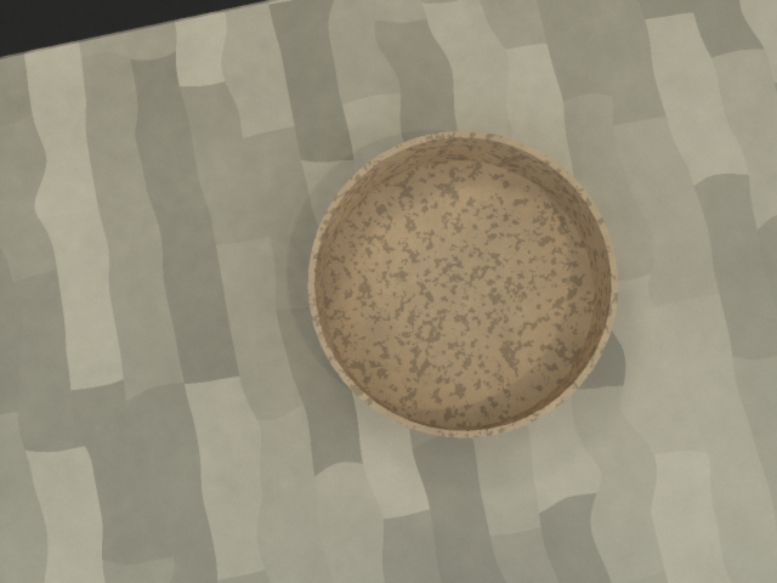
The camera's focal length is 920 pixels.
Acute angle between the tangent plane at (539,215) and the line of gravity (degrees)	90
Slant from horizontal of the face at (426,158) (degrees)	88
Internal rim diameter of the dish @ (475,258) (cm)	11.4
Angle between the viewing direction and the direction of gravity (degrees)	8
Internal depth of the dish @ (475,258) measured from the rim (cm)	3.2
